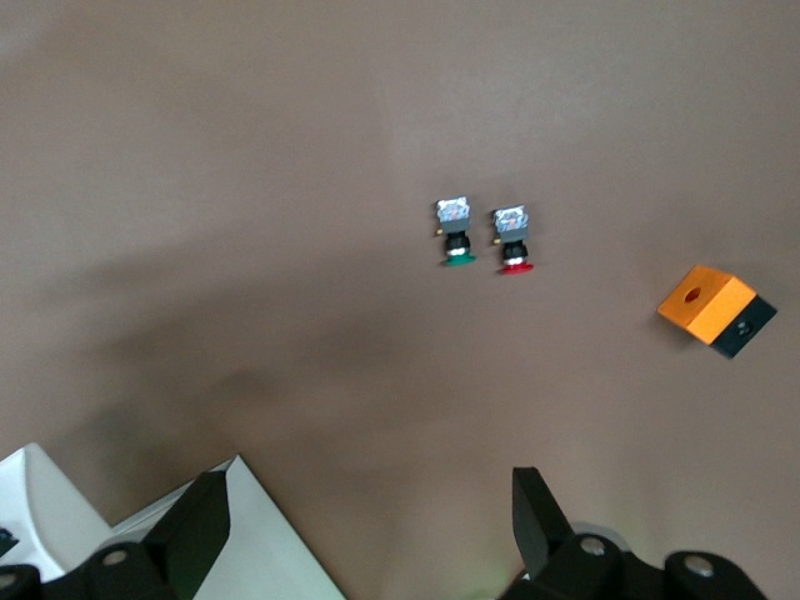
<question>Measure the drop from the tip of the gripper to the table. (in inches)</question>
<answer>Around 17.6 inches</answer>
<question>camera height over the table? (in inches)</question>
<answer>Around 23.2 inches</answer>
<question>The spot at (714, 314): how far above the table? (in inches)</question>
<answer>Around 3.0 inches</answer>
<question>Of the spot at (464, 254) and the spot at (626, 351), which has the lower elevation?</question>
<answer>The spot at (626, 351)</answer>
